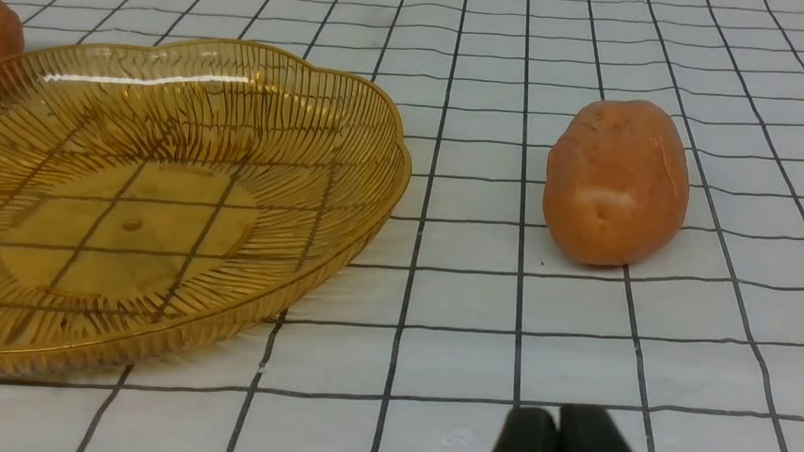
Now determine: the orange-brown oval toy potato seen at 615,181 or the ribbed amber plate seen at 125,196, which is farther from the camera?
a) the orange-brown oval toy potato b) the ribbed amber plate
b)
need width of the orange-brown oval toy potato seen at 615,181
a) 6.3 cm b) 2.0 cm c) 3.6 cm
a)
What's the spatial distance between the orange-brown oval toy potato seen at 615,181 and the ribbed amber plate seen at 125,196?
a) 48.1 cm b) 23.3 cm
b)
